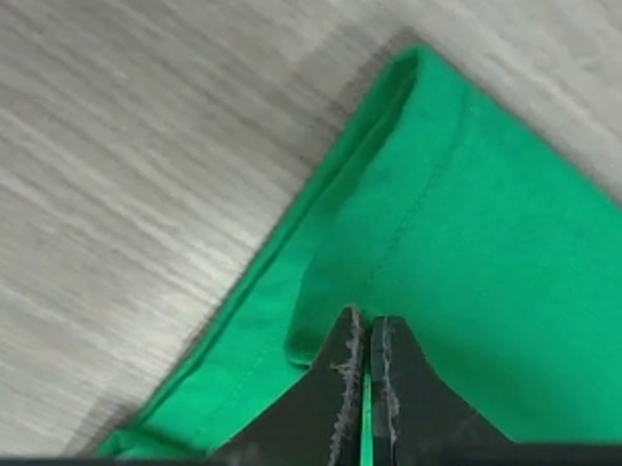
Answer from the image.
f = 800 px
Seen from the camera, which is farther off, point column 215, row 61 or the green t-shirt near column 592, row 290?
the green t-shirt near column 592, row 290
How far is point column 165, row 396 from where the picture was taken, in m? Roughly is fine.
0.22m
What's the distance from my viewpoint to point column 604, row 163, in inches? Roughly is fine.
8in
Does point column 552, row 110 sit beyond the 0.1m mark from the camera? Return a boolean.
true
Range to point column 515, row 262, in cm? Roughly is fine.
22cm
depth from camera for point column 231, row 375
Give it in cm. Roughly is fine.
22cm
